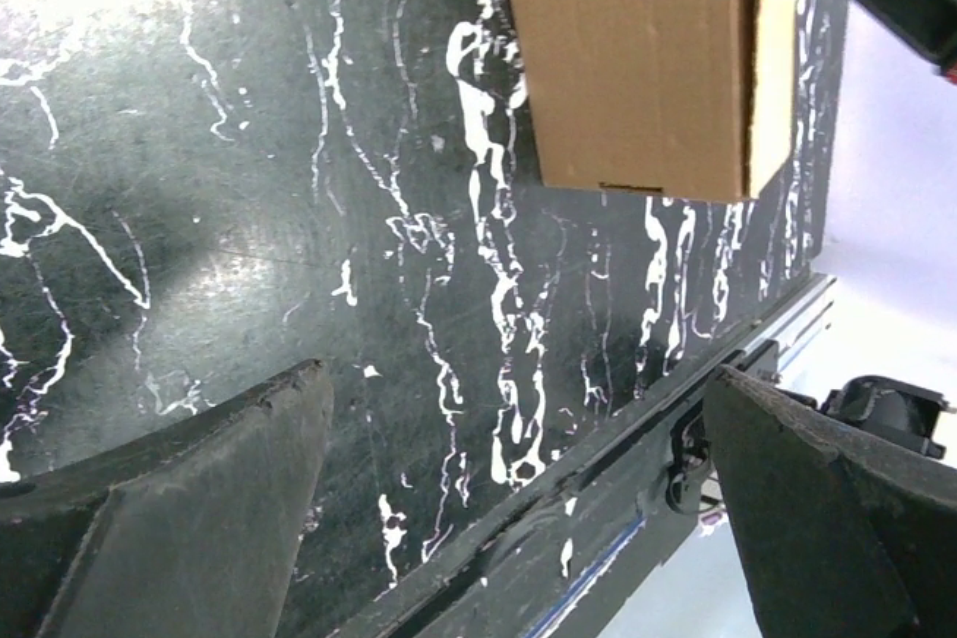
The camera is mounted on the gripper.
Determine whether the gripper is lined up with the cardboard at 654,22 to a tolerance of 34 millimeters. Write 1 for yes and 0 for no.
0
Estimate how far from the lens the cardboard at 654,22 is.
That's 220 millimeters.
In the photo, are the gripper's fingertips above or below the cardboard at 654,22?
The gripper's fingertips appear below the cardboard at 654,22 in the photo.
